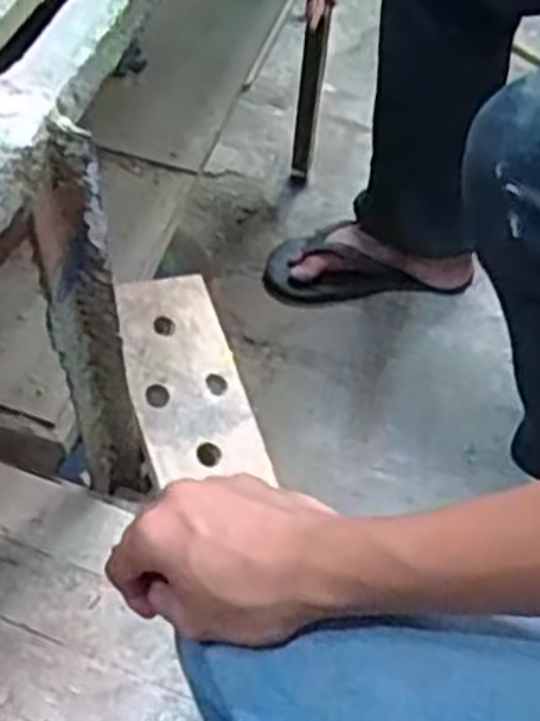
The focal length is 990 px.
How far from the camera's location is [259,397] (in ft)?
3.583

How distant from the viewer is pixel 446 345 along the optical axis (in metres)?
1.187

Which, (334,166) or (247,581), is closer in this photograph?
(247,581)

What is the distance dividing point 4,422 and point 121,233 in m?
0.198

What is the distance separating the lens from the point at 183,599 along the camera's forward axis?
0.437m

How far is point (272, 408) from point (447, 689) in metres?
0.694

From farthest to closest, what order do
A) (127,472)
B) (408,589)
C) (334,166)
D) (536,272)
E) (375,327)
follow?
(334,166) → (375,327) → (127,472) → (536,272) → (408,589)

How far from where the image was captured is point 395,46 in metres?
0.949

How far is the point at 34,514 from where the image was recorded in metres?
0.699

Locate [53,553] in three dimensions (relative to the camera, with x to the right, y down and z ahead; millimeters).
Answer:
(-149, 132, 683)

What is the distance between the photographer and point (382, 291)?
1202mm

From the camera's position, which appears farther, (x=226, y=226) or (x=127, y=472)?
(x=226, y=226)

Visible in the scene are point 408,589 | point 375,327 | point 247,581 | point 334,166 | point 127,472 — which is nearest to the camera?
point 408,589

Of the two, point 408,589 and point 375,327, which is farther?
point 375,327

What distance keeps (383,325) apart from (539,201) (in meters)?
0.615

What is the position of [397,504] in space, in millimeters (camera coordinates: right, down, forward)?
(133, 150, 1049)

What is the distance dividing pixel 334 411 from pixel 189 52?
417 millimetres

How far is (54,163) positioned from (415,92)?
58.1cm

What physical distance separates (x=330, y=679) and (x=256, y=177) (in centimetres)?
99.2

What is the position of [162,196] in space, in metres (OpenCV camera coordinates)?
(-0.092, -0.140, 0.840)

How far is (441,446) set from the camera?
1100 millimetres

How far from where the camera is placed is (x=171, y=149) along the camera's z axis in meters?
0.881

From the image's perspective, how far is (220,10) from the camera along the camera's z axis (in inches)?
36.36
